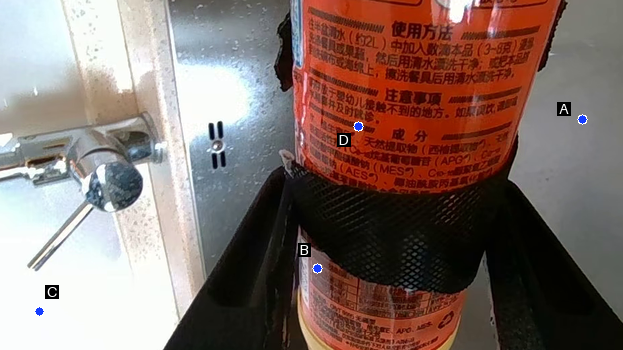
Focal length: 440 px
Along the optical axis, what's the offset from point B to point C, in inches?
My estimate is 15.6 inches.
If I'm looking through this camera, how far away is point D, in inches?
3.6 inches.
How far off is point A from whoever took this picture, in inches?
Its depth is about 11.9 inches.
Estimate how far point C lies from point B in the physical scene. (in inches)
Straight line: 20.6 inches.
